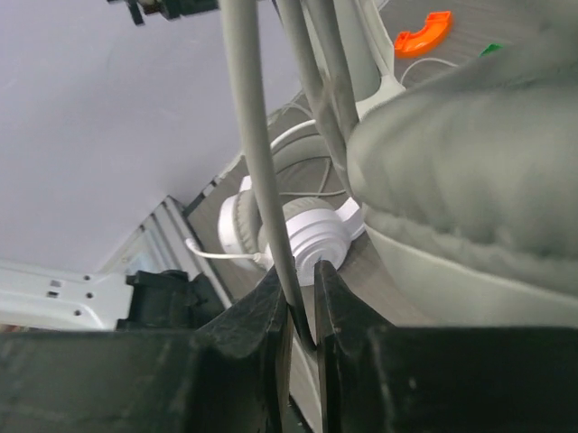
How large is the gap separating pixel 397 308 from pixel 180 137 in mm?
469

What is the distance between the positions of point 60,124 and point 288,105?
341 mm

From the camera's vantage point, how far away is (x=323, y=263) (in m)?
0.138

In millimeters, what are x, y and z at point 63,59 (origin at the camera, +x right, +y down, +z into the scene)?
(-300, -210, 537)

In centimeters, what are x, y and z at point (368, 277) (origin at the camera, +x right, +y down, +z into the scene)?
(8.8, 6.8, 43.0)

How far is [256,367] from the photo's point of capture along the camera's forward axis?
0.191 ft

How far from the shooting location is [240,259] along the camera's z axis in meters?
0.446

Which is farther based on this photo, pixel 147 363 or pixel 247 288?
pixel 247 288

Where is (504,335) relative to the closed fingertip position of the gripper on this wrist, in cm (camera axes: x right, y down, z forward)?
(1.4, -0.9, -11.6)

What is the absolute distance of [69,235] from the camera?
0.677m

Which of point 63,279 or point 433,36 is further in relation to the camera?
point 433,36

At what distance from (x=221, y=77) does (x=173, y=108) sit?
0.310 feet

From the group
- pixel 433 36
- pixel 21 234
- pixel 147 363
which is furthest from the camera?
pixel 21 234

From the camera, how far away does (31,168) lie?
1.939 feet

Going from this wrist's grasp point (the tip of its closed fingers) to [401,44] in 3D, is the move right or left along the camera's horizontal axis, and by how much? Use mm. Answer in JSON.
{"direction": "right", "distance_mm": 154}

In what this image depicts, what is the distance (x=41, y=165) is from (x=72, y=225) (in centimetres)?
11.8

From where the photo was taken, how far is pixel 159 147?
0.669 m

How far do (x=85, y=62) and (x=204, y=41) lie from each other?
17.2 centimetres

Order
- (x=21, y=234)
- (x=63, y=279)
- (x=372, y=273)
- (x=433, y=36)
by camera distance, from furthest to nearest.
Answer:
(x=21, y=234) → (x=433, y=36) → (x=372, y=273) → (x=63, y=279)

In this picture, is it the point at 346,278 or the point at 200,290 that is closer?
the point at 346,278

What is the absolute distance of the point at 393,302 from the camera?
1.318 ft

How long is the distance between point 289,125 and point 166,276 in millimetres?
319

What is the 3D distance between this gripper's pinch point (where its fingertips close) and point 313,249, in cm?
25.3

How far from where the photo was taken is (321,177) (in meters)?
0.535

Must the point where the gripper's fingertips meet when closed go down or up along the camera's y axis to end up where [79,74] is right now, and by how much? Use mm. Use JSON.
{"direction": "up", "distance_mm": 217}

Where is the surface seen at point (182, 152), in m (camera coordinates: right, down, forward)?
(-0.184, -0.111, 0.695)

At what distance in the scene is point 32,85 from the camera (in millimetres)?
537
